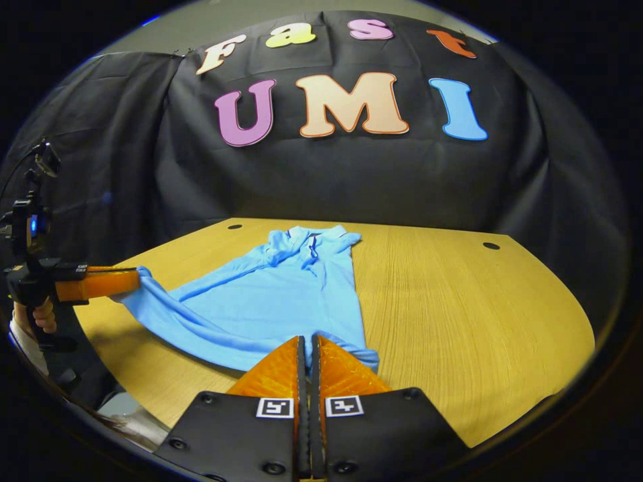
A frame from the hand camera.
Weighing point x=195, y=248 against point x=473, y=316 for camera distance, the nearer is point x=473, y=316.
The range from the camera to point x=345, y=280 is thirty-four centimetres.
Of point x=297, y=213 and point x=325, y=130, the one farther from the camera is point x=297, y=213.
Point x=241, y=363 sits sixteen centimetres from the camera.
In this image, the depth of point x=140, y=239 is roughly seventy-four centimetres.
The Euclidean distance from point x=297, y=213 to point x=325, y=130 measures thirty-five centimetres.
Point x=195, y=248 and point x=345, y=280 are forty-three centimetres apart.
